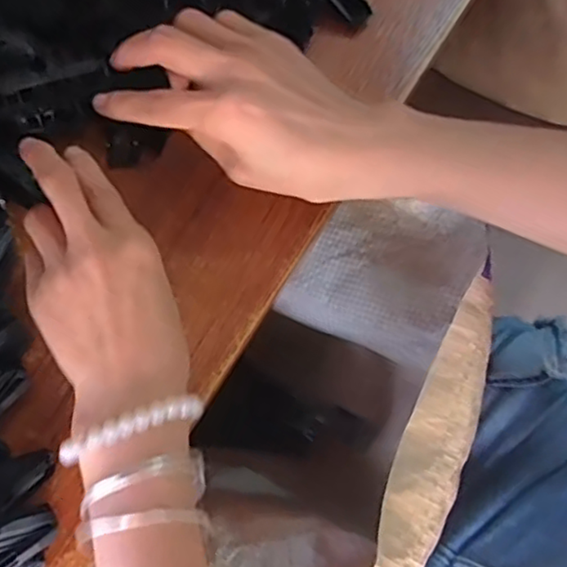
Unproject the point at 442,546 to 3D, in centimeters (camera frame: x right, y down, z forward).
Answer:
(10.1, 17.2, 43.2)

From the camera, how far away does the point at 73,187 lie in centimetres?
29.7

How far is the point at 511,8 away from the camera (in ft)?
2.634

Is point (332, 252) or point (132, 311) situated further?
point (332, 252)

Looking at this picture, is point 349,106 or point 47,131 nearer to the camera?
point 349,106

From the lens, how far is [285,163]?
0.313 m

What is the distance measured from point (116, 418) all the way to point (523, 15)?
2.397 feet

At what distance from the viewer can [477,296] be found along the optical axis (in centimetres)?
39.9

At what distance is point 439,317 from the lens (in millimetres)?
447

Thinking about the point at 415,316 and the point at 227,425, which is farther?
the point at 227,425

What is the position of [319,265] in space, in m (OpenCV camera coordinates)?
(0.026, -0.014, 0.509)

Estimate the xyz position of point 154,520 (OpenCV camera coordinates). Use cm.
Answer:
(-5.6, 10.1, 26.7)

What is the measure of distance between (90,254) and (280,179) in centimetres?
10.1

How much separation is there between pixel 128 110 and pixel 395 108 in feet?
0.437

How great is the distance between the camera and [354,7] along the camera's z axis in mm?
398

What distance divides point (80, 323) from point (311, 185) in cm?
13.0

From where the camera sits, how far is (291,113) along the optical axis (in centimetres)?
30.8

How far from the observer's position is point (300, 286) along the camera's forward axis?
0.514m

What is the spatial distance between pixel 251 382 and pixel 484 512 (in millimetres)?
315

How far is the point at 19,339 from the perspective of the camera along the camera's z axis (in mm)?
329

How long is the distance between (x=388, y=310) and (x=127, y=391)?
243 millimetres

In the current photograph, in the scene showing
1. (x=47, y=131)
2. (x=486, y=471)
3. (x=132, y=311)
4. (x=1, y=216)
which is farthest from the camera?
(x=486, y=471)

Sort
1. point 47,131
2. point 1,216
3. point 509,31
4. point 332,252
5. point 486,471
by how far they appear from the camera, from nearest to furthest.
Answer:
point 1,216
point 47,131
point 486,471
point 332,252
point 509,31
